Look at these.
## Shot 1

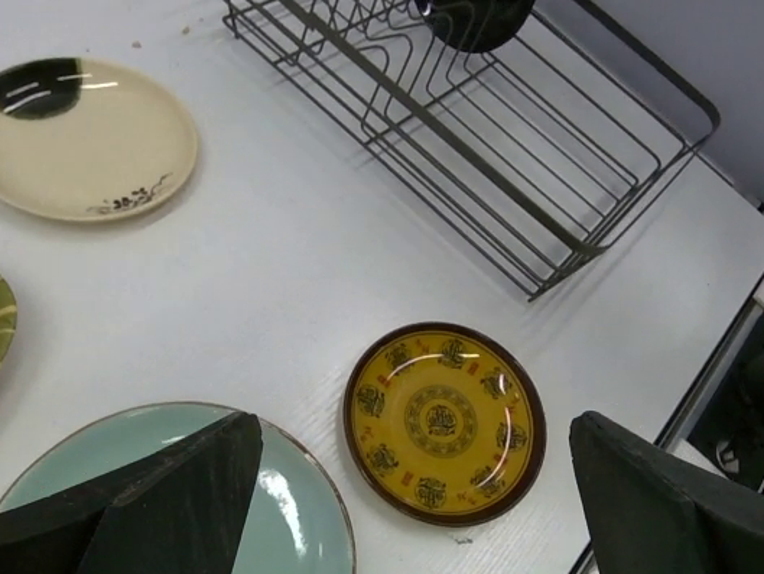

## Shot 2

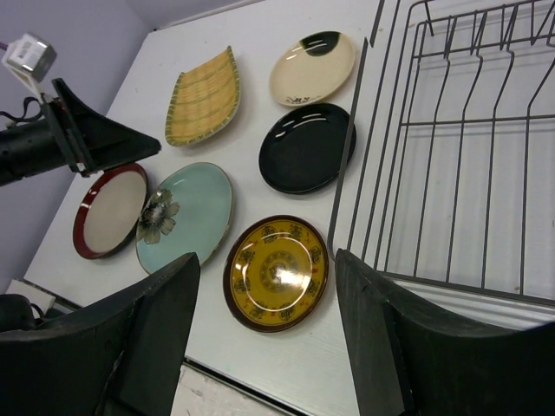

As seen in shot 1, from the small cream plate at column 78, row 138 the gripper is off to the right.
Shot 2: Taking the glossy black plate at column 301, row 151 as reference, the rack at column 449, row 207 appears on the right side in the photo.
